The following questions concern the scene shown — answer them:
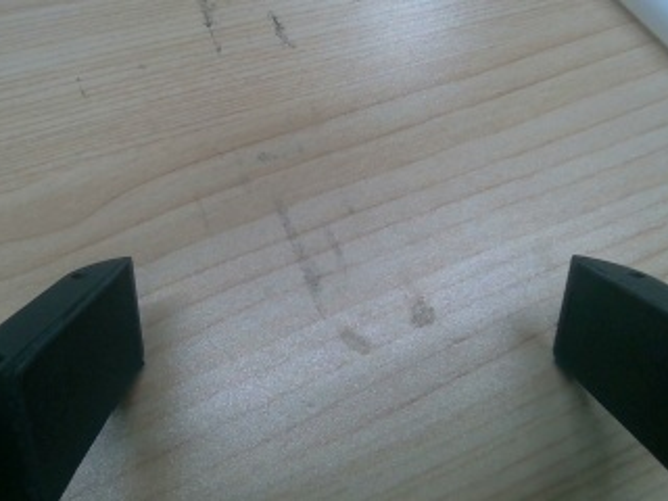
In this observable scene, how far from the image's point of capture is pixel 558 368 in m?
0.105

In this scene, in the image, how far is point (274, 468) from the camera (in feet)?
0.303

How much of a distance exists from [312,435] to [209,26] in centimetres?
12.8

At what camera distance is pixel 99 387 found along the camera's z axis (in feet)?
0.229

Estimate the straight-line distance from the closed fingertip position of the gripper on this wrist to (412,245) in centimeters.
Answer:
1.9

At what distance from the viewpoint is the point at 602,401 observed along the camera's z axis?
0.084 metres

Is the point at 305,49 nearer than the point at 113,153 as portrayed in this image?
No

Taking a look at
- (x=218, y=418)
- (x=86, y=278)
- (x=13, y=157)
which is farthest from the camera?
(x=13, y=157)

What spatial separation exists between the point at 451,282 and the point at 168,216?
0.073 metres

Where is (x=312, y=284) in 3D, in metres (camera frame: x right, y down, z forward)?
(-0.005, 0.008, 0.109)

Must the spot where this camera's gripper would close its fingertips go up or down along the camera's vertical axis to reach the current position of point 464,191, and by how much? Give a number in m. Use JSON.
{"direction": "up", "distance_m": 0.022}

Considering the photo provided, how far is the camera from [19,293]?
0.103 m

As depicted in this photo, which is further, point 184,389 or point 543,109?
point 543,109

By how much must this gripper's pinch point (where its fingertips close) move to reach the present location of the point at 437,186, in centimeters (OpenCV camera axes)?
(2.6, -2.3, 1.0)

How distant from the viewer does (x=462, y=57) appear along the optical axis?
0.474 feet

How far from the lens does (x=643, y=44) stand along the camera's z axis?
15.1cm

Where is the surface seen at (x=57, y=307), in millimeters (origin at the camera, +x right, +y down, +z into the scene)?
(-41, 9, 64)

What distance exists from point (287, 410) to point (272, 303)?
0.080 feet

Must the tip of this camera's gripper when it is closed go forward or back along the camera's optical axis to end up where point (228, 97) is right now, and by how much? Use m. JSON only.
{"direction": "forward", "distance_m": 0.019}

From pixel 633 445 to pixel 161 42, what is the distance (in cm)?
16.5

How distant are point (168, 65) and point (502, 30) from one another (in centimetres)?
10.8

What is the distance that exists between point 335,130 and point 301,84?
0.020 meters

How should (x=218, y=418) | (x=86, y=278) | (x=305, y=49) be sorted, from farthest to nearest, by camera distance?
(x=305, y=49), (x=218, y=418), (x=86, y=278)

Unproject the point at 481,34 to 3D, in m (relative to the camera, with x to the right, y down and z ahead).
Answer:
(0.047, -0.070, 0.149)

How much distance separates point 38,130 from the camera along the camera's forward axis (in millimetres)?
123

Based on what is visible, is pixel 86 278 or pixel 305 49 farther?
pixel 305 49

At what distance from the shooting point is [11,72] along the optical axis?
13.2 cm
